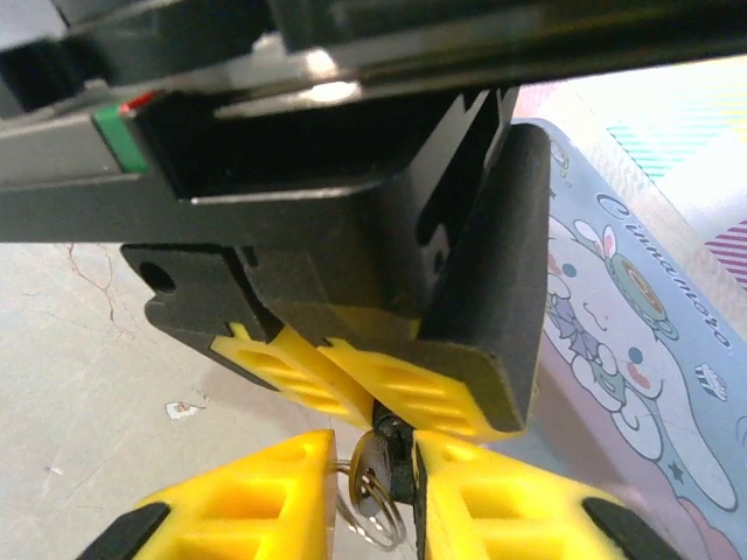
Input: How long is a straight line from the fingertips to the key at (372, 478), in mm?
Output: 6 mm
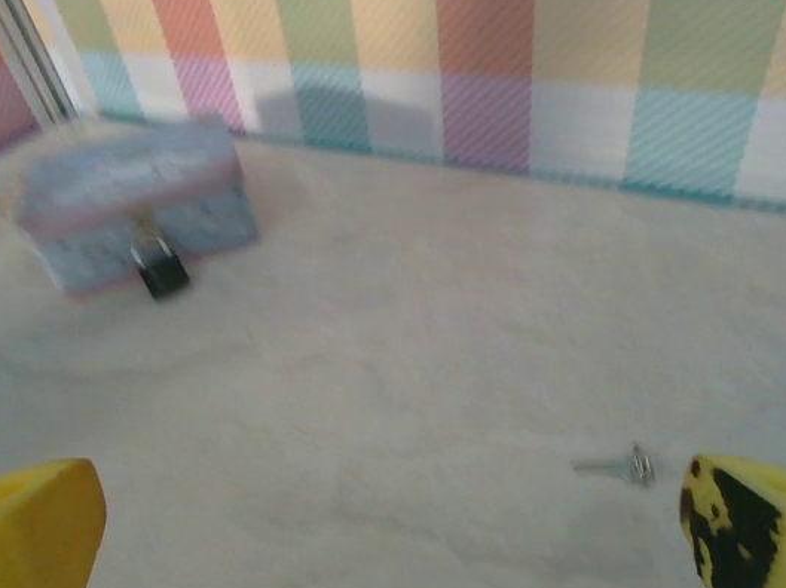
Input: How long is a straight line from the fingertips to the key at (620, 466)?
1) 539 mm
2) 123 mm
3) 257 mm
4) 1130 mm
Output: 3) 257 mm
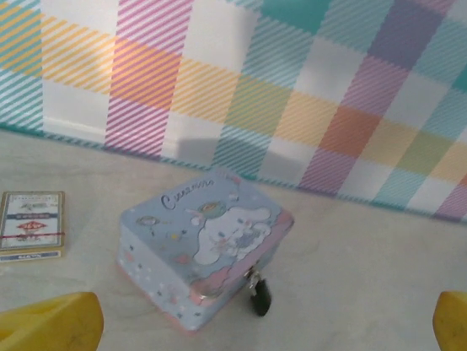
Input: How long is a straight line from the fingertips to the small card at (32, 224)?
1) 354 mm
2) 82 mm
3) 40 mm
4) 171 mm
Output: 1) 354 mm
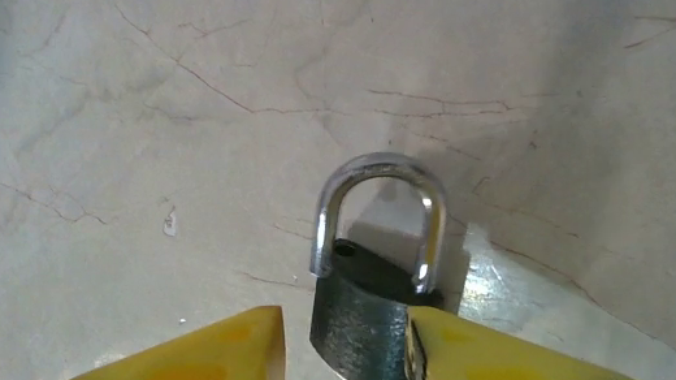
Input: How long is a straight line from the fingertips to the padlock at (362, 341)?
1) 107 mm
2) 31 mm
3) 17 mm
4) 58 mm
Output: 3) 17 mm
